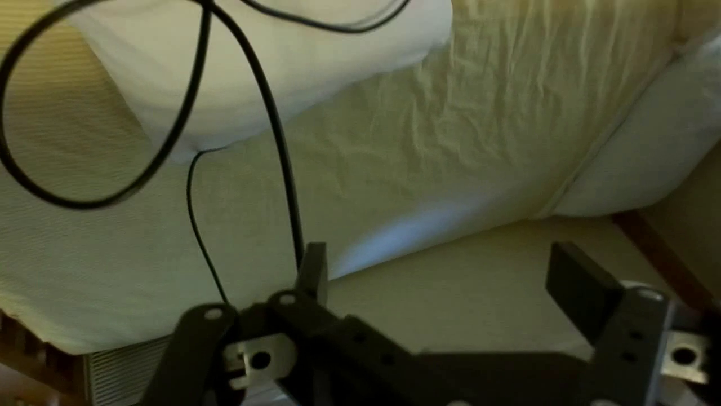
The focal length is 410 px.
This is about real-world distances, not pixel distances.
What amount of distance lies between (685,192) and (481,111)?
102.9 centimetres

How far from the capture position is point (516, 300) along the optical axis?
1373mm

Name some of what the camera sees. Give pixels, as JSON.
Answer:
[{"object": "cable", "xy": [274, 120]}]

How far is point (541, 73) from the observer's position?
0.890m

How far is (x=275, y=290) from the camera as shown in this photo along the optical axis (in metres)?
1.258

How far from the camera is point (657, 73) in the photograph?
1079 mm

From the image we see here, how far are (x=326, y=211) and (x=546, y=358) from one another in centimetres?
89.8

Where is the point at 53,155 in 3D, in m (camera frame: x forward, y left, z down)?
(0.574, 0.430, -0.070)

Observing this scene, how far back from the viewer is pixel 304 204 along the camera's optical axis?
36.32 inches

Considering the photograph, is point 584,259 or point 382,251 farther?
point 382,251

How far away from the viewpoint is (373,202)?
102.8cm

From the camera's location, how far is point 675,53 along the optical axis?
3.363ft

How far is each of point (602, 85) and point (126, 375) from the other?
1.462 meters

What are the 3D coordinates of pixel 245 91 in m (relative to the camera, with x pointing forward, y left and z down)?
(0.415, 0.118, -0.115)

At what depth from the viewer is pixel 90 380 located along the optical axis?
111.2cm

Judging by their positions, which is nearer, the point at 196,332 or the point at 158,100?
the point at 196,332

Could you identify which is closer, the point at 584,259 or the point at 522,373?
the point at 522,373

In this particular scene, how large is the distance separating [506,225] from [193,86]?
135.1cm
